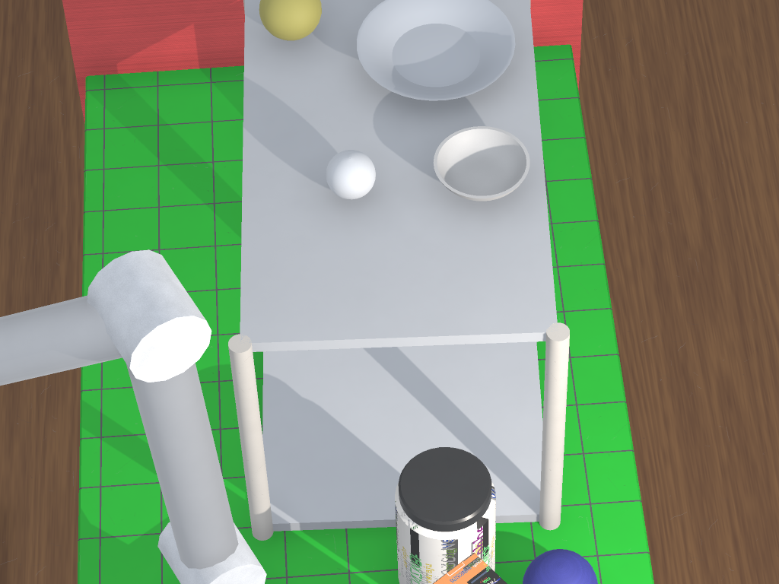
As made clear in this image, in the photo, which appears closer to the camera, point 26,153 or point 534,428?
point 534,428

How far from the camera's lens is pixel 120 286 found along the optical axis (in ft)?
5.95

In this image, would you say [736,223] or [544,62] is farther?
[736,223]

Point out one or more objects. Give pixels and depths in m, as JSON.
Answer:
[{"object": "plate", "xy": [435, 46], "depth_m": 2.243}, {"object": "ball", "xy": [351, 174], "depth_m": 2.105}]

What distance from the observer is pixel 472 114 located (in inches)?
86.43

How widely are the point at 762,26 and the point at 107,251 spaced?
5.278 feet

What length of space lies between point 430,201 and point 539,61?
0.53m

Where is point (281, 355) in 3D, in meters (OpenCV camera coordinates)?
(-0.104, 0.061, 2.376)

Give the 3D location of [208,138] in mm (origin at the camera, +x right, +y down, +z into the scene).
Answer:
(-188, -159, 2569)

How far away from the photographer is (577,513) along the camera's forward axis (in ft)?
7.44

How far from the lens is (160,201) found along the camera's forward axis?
2517 mm

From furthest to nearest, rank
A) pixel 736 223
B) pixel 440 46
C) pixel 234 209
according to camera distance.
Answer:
pixel 736 223, pixel 234 209, pixel 440 46

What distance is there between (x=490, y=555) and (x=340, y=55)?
471mm

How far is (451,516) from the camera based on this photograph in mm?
2092

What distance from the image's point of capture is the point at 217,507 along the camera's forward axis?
202.0cm

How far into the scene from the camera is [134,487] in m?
2.30

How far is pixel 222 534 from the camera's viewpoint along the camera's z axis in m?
2.05

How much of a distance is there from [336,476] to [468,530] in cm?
21.9
